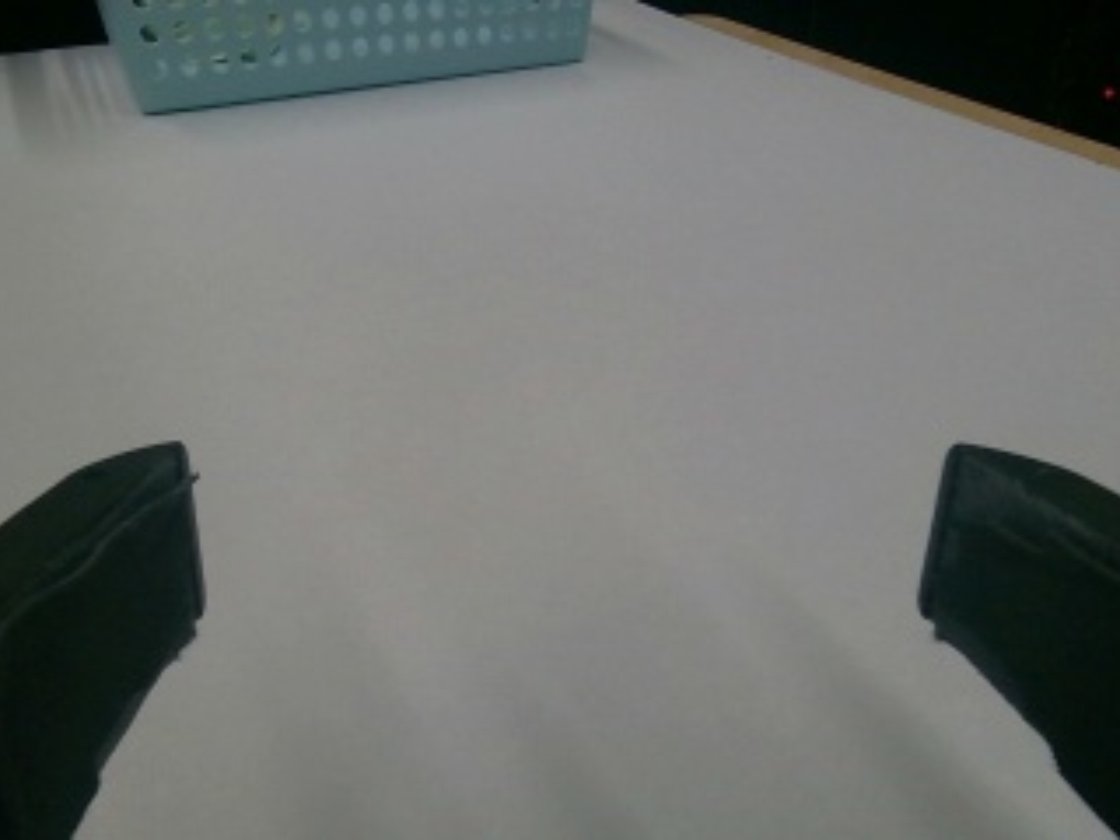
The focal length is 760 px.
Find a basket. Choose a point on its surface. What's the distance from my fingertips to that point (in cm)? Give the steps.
Where the fingertips would meet: pixel (555, 463), depth: about 11.2 cm
Basket: pixel (355, 47), depth: about 41.3 cm
Ahead = object depth - fingertip depth = 41.3 - 11.2 = 30.1 cm
Right of the fingertips: about -8.5 cm
Down from the fingertips: about -20.9 cm
Total distance = sqrt(ahead^2 + right^2 + down^2) = sqrt(30.1^2 + (-8.5)^2 + (-20.9)^2) = 37.6 cm
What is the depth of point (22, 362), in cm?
22.9
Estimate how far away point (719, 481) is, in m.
0.197
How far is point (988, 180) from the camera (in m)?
0.359
